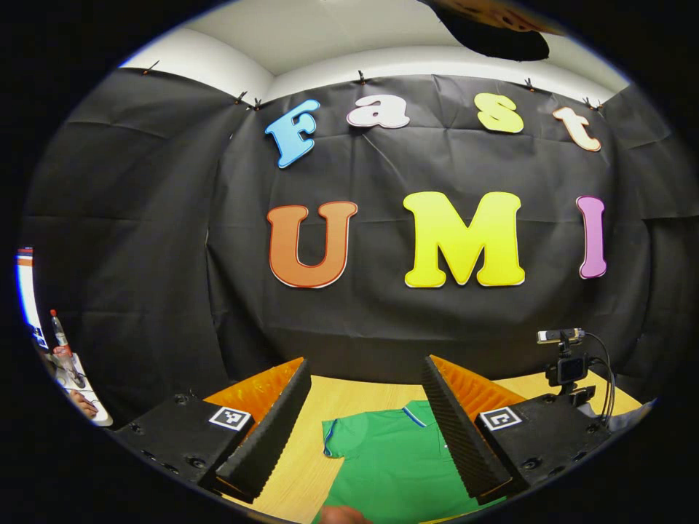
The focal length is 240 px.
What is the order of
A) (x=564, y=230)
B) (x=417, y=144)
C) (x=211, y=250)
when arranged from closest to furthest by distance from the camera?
(x=564, y=230), (x=417, y=144), (x=211, y=250)

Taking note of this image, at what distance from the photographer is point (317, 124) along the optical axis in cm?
84.2

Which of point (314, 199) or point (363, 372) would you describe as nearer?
point (363, 372)

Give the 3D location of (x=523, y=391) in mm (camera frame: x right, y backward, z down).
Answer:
(465, -404, 407)

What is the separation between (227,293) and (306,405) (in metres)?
0.511

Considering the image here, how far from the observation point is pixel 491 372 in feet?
1.743

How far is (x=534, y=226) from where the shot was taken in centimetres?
53.0

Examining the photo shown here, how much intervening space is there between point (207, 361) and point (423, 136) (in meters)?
1.209

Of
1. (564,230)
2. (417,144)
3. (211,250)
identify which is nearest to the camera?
(564,230)

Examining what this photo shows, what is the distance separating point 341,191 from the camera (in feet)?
2.451

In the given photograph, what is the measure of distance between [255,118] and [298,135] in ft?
1.354

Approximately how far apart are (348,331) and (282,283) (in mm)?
270

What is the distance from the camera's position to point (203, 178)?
0.794 meters

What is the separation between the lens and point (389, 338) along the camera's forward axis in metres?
0.616

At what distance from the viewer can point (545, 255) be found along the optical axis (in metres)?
0.503

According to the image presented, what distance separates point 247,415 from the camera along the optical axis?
0.068 metres

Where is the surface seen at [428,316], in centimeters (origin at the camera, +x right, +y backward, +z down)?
(21.4, -59.4, 17.1)

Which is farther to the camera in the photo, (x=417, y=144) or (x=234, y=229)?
(x=234, y=229)

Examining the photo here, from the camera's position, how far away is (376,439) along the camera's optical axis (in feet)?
1.121

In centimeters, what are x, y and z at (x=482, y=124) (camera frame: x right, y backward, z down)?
(48.7, -63.2, -60.3)

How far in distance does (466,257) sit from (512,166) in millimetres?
418

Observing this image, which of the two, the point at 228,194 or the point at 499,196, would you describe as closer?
the point at 499,196

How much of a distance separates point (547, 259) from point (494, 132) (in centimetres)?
56.1
